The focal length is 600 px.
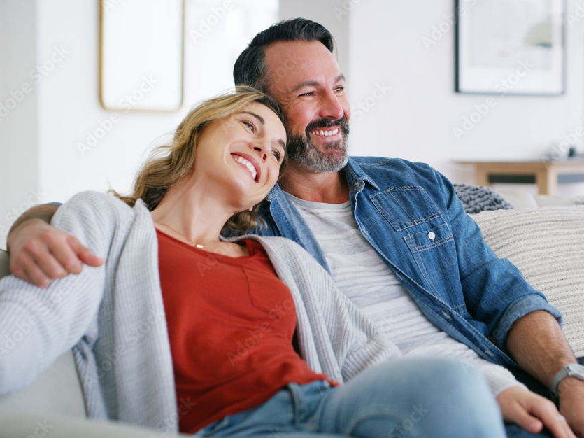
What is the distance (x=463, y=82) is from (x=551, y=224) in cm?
248

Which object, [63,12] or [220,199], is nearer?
[220,199]

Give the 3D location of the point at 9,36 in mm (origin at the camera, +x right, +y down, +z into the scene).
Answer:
(-1636, -1059, 3476)

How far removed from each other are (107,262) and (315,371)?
424mm

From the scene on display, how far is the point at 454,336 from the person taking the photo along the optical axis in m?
1.32

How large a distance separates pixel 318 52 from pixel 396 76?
6.93ft

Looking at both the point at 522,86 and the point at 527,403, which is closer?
the point at 527,403

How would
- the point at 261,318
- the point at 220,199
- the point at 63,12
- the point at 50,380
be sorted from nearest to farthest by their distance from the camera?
1. the point at 50,380
2. the point at 261,318
3. the point at 220,199
4. the point at 63,12

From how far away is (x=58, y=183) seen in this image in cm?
355

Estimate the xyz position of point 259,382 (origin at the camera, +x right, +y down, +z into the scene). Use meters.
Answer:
(-0.05, 0.25, 0.91)

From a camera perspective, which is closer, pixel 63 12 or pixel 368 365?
pixel 368 365

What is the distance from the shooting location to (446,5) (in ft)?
12.3

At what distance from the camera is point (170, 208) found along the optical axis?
125 centimetres

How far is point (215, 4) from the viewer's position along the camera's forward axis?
13.2 ft

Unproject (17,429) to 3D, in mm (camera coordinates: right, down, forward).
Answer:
(-298, 228, 650)

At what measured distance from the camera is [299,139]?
1.57m

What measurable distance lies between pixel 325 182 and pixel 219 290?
2.02ft

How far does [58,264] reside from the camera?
0.86 metres

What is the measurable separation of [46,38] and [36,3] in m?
0.19

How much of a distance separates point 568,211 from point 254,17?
3230 millimetres

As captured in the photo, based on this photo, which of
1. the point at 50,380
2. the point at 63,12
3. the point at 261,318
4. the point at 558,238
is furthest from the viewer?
the point at 63,12

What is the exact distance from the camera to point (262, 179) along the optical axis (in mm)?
1267

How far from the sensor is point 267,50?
1692mm
